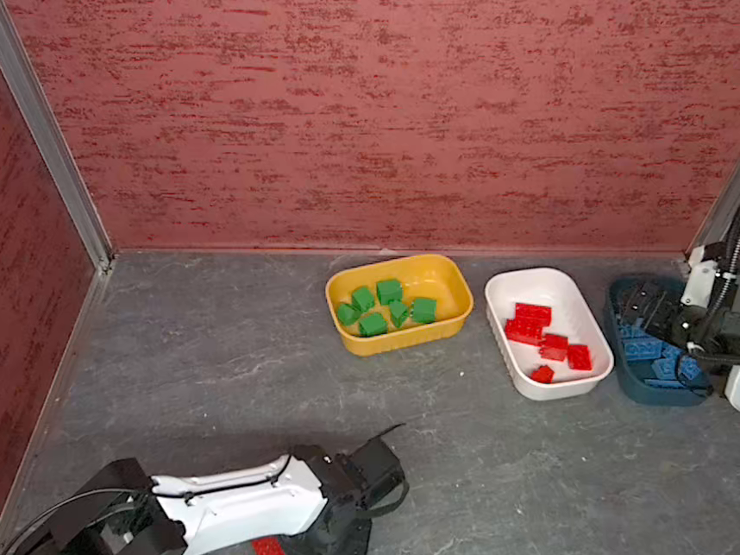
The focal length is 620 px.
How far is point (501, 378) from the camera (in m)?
1.059
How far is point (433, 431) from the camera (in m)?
0.998
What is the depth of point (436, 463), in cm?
96.0
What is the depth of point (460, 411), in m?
1.019
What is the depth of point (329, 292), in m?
1.096
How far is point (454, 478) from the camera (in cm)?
94.5
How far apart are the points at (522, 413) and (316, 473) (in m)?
0.488
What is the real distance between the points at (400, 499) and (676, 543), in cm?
43.2
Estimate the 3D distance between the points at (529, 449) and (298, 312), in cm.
47.1
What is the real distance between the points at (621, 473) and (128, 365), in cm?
82.6
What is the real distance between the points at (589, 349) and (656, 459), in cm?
20.5
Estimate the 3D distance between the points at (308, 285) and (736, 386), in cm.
75.3
